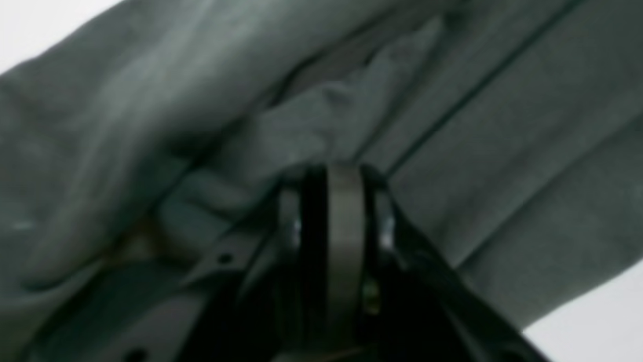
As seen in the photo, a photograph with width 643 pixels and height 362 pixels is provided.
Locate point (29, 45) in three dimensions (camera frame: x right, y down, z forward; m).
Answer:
(-0.098, -0.045, 0.149)

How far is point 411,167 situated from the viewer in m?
0.122

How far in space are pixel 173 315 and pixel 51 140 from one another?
0.097 meters

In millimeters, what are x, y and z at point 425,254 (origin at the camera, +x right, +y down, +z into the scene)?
(22, 15, 87)

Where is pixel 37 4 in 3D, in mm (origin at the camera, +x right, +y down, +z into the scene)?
(-95, -58, 149)

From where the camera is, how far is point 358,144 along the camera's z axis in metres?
0.121

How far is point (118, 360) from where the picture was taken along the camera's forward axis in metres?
0.060

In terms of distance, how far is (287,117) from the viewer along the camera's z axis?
124mm

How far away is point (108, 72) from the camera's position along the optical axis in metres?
0.133

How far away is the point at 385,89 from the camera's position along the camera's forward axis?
0.122 metres

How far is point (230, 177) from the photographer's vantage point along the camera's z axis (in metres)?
0.124

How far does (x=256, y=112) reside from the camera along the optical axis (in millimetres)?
126

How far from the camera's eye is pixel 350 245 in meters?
0.094
